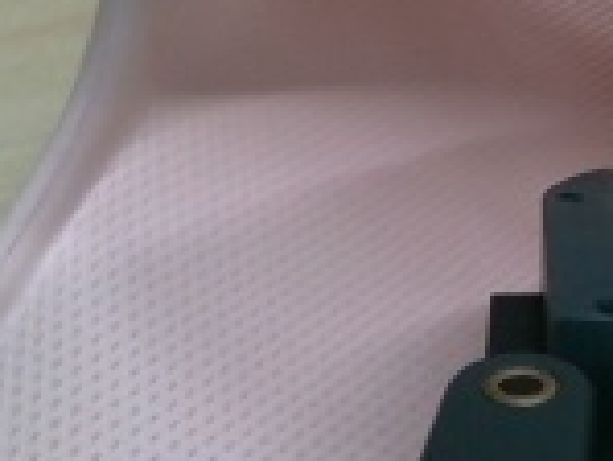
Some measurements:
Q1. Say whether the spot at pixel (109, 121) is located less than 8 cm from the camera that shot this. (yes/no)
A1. no

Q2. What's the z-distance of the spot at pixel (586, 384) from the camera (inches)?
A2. 2.8 in

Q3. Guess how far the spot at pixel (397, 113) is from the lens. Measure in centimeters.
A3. 15.8 cm

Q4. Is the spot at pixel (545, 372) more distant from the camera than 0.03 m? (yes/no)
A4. yes

